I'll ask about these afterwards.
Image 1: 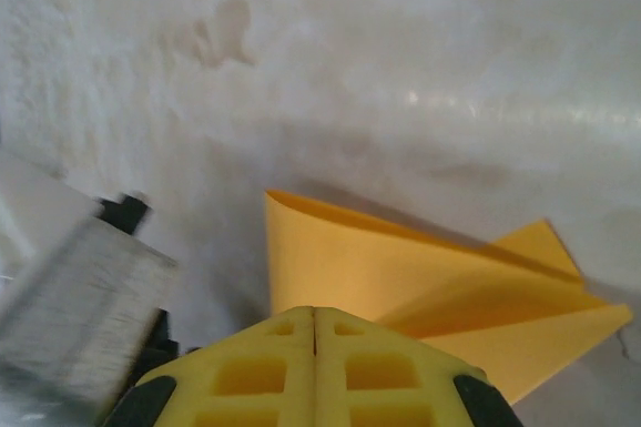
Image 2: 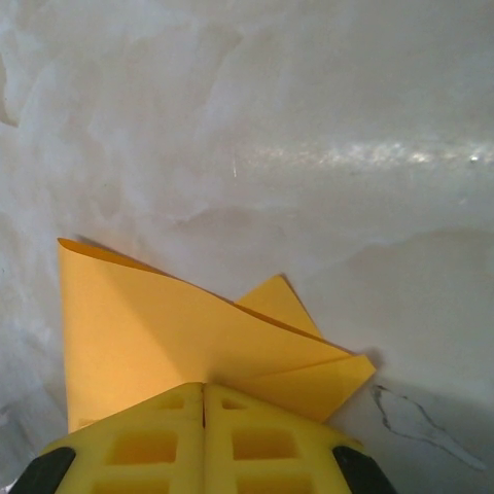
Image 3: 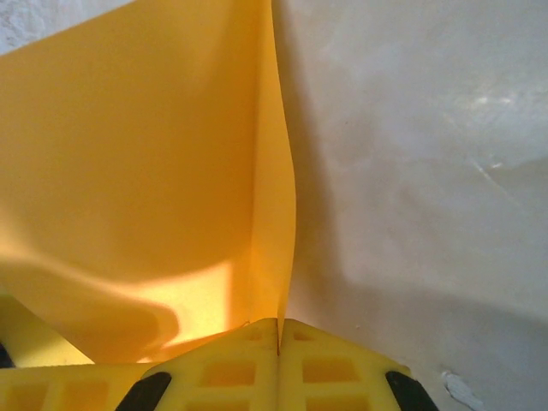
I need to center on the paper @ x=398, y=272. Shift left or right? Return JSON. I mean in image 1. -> {"value": "right"}
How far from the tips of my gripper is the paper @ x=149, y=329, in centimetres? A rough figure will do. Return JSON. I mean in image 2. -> {"value_cm": 2}
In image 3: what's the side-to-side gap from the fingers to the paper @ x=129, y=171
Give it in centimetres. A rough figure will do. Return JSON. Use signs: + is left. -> {"left_cm": 5}
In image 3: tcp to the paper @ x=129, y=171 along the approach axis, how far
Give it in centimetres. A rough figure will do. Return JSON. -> {"value_cm": 3}
